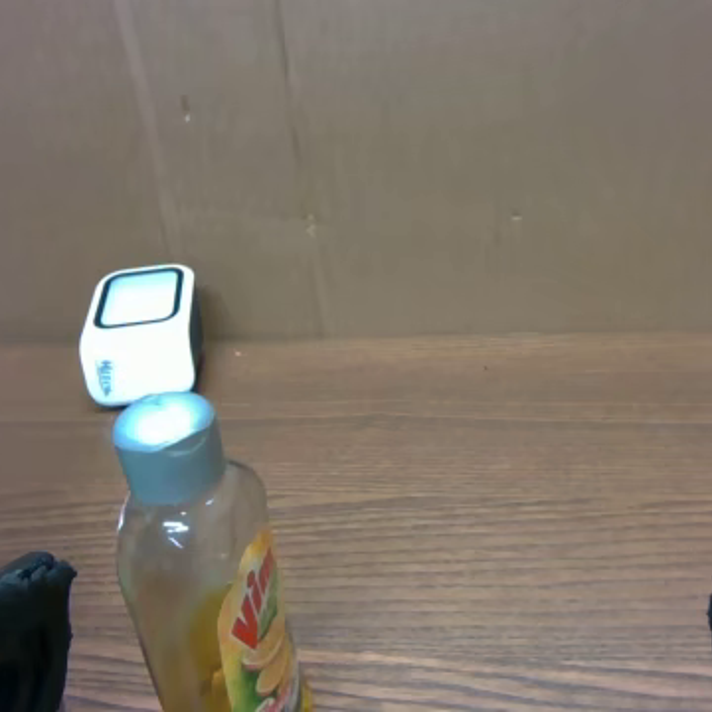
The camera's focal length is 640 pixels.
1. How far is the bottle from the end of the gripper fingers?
130 mm
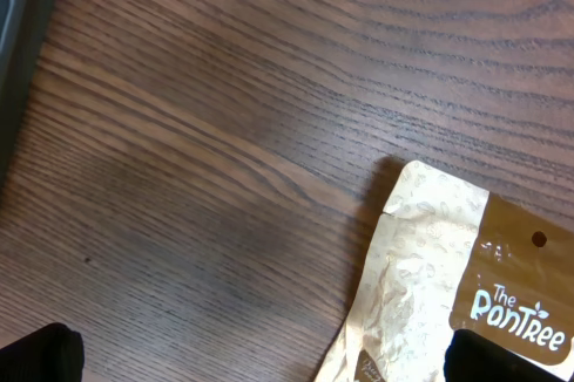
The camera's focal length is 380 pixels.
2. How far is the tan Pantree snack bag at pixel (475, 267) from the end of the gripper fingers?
127 mm
